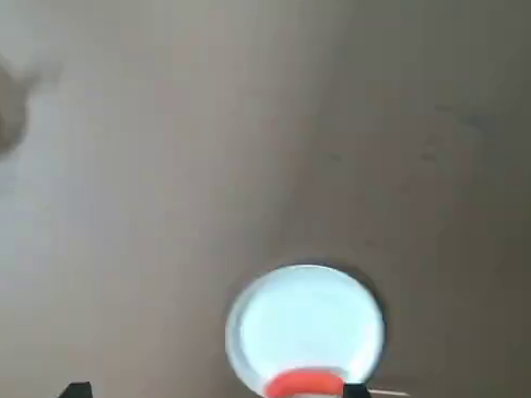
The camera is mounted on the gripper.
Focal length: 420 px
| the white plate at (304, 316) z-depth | 52 cm |
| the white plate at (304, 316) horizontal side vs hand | right |
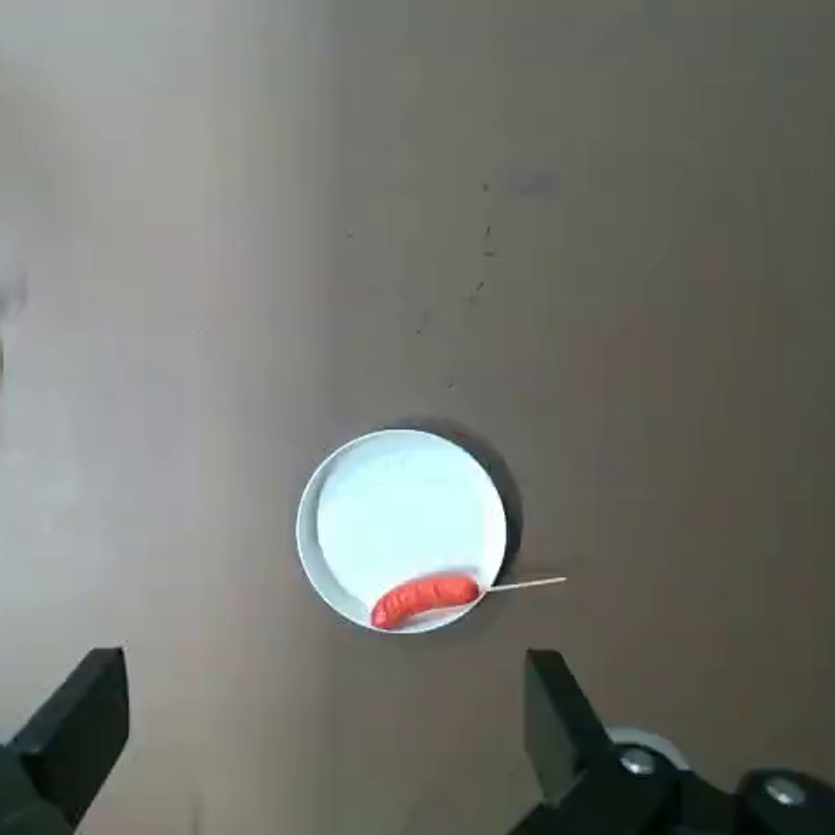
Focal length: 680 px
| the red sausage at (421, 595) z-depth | 59 cm |
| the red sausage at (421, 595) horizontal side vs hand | right |
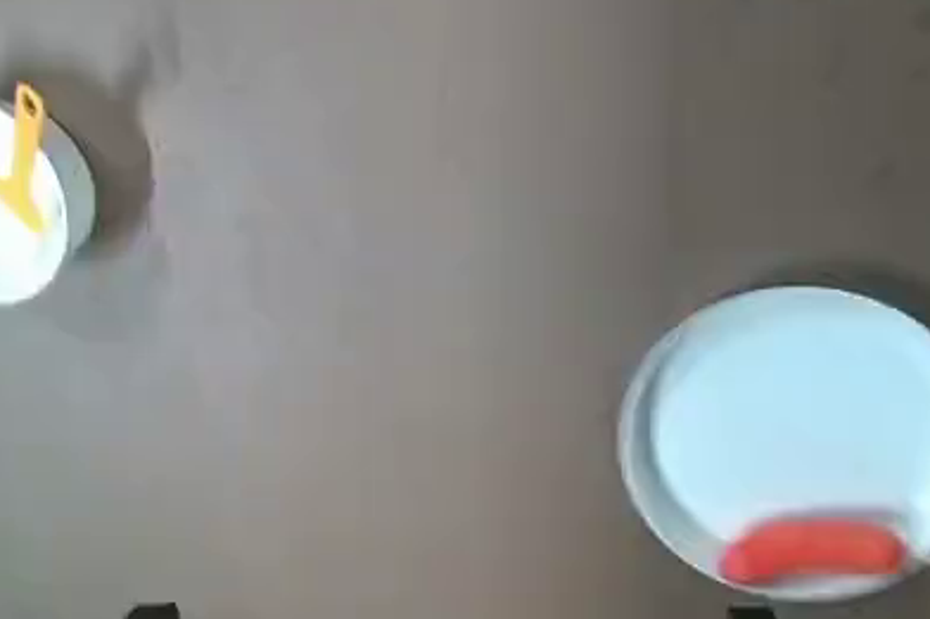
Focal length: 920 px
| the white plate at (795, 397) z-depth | 49 cm |
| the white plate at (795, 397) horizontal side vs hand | right |
